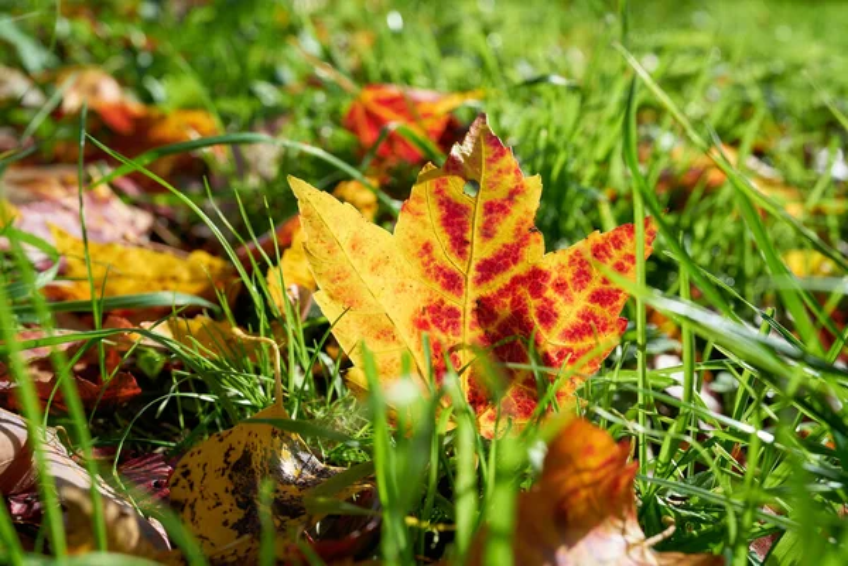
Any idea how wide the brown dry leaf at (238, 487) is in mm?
32
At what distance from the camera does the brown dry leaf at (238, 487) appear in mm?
271
